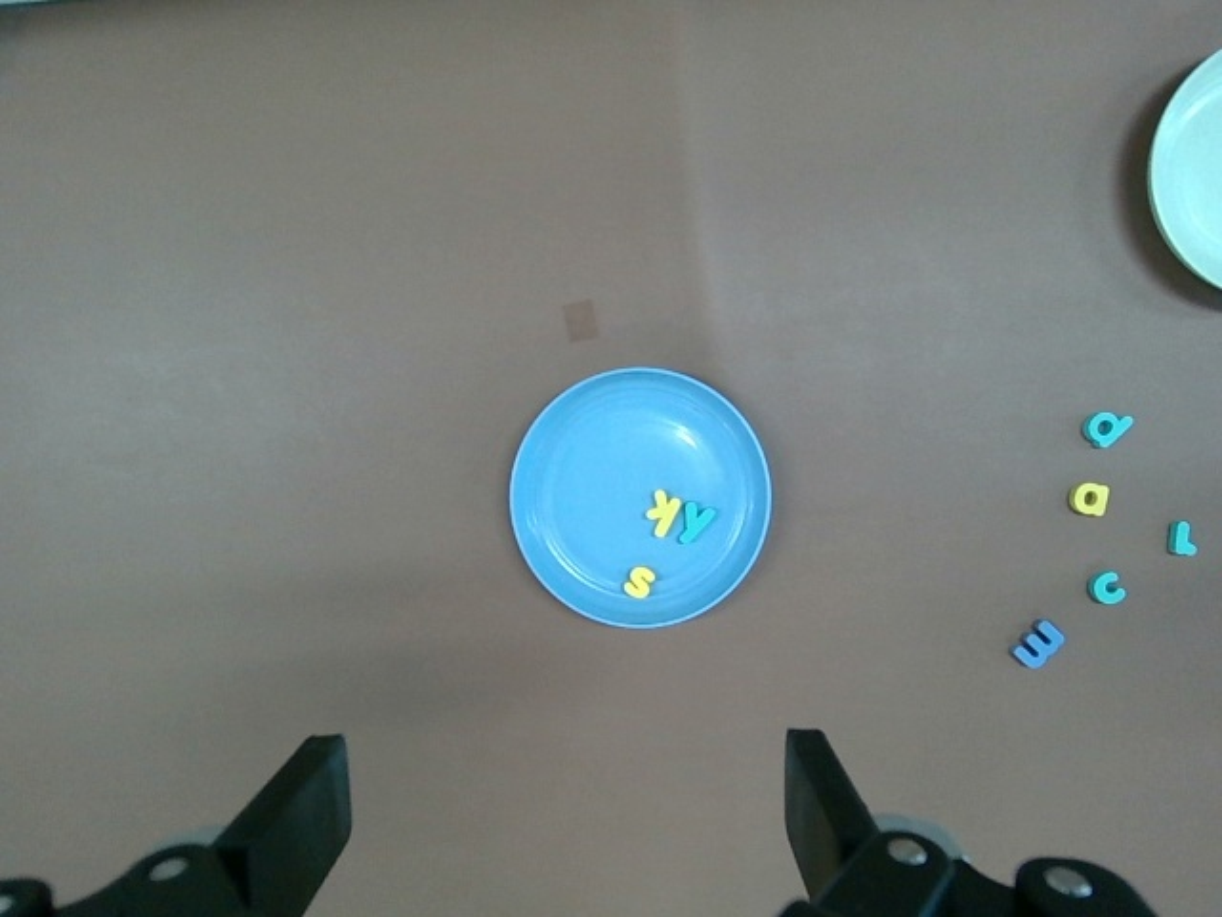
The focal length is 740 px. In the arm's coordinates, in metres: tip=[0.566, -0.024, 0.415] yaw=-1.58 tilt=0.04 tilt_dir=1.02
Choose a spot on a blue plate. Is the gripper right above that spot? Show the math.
Blue plate: at (631, 434)
Where the gripper would land: (624, 511)
Gap right in the image ≈ 0.005 m
Gap up in the image ≈ 0.060 m
Image right, in the arm's axes = (cos(yaw), sin(yaw)) = (cos(-1.58), sin(-1.58)) = (-0.009, -1.000)
Image up, in the arm's axes = (-sin(yaw), cos(yaw)) = (1.000, -0.009)
Move = gap right · image right + gap up · image up = 0.005 · (-0.009, -1.000) + 0.060 · (1.000, -0.009) = (0.060, -0.006) m
New position = tip + move = (0.566, -0.024) + (0.060, -0.006) = (0.626, -0.030) m
Length of the move = √(0.060² + (-0.006)²) = 0.060 m
Lined up (within 0.02 m)? 0.060 ≥ 0.02, so no
